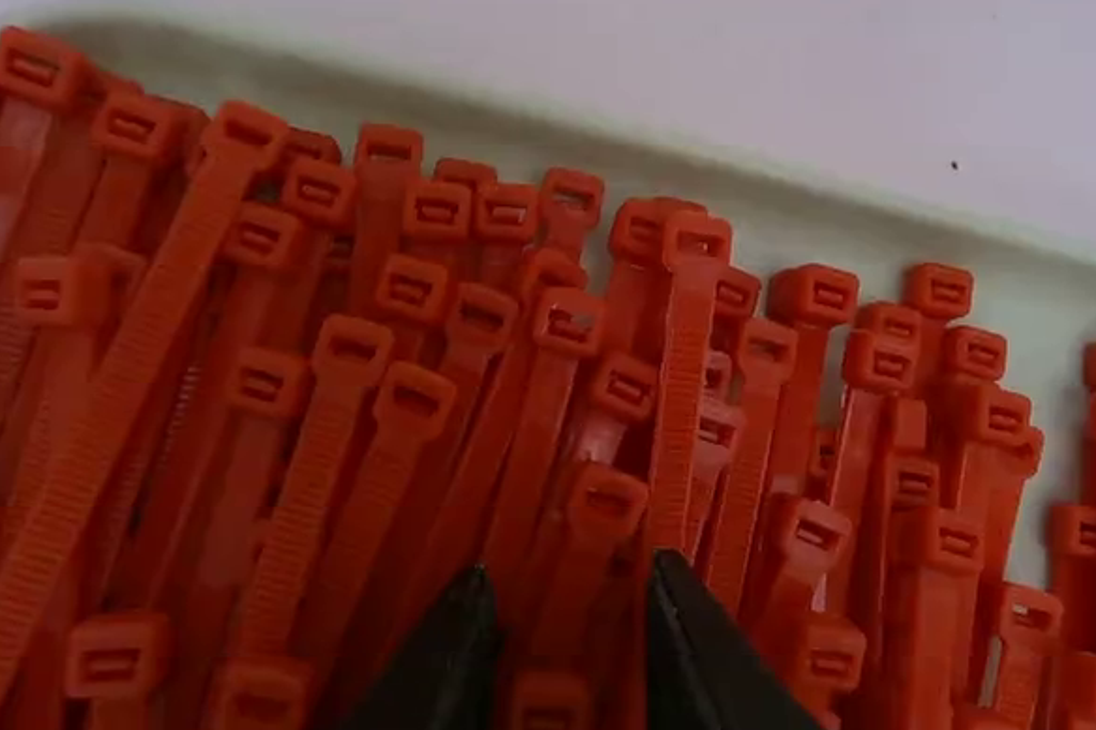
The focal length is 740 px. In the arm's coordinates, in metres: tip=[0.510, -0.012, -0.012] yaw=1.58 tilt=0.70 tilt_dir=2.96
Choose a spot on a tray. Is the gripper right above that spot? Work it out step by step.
Tray: pixel (1051, 299)
Going straight down, the gripper lands at: (569, 595)
Error right in the picture ≈ 0.084 m
Error up in the picture ≈ 0.044 m
Picture right, in the arm's axes = (cos(yaw), sin(yaw)) = (cos(1.58), sin(1.58)) = (-0.009, 1.000)
Picture up, in the arm's axes = (-sin(yaw), cos(yaw)) = (-1.000, -0.009)
Move = error right · picture right + error up · picture up = 0.084 · (-0.009, 1.000) + 0.044 · (-1.000, -0.009) = (-0.045, 0.084) m
Target = tip + move = (0.510, -0.012) + (-0.045, 0.084) = (0.465, 0.072) m
Length of the move = √((-0.045)² + 0.084²) = 0.095 m
Lined up (within 0.02 m)? 0.095 ≥ 0.02, so no
